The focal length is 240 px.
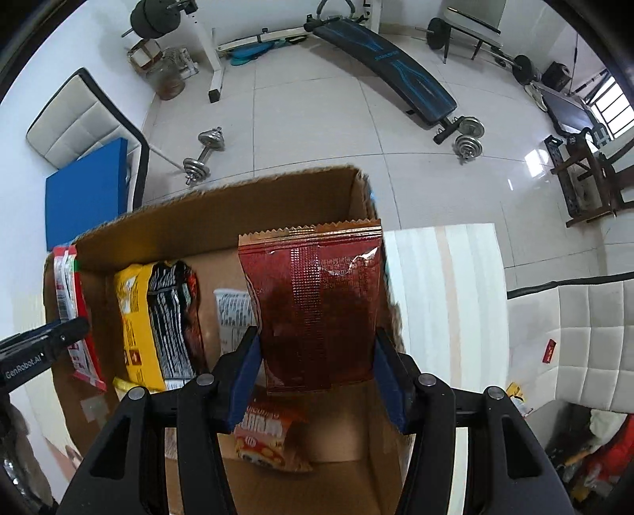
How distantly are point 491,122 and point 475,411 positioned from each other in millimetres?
1667

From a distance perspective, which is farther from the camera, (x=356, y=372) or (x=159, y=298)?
(x=159, y=298)

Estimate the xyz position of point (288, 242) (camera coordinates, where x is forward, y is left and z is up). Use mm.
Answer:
(98, 12, 11)

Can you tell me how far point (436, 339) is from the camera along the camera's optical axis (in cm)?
21.2

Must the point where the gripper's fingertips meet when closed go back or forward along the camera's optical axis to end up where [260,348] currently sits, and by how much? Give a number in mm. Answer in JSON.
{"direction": "back", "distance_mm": 24}

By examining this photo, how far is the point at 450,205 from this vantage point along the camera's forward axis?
3.093 ft

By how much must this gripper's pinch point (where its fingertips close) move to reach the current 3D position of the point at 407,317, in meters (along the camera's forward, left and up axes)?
(0.085, -0.083, -0.010)

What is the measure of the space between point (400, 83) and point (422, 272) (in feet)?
3.906

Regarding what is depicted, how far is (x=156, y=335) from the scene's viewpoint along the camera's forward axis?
186 millimetres

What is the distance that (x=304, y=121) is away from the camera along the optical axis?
976 millimetres

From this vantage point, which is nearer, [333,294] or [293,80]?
[333,294]

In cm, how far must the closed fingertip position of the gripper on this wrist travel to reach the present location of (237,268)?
11.6

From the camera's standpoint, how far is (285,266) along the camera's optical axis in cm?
9.9

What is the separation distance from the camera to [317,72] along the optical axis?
3.336 feet

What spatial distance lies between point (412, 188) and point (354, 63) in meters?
0.857

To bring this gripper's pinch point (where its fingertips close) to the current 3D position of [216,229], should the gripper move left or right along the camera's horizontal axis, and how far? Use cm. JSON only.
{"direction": "left", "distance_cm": 7.1}

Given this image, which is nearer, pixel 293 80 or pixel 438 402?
pixel 438 402

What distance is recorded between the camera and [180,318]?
188mm

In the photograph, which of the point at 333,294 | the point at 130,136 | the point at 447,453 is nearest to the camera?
the point at 447,453

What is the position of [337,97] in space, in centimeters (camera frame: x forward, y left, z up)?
(99.1, -10.0, 84.9)

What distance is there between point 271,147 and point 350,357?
3.449ft

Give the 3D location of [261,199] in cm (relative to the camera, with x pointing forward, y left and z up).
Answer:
(12.7, 3.0, 3.8)

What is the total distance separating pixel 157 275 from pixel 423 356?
0.266m

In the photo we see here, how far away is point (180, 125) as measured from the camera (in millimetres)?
1003

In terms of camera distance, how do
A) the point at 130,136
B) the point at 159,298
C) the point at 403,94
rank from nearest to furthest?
1. the point at 159,298
2. the point at 130,136
3. the point at 403,94

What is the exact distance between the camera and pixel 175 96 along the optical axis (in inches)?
41.11
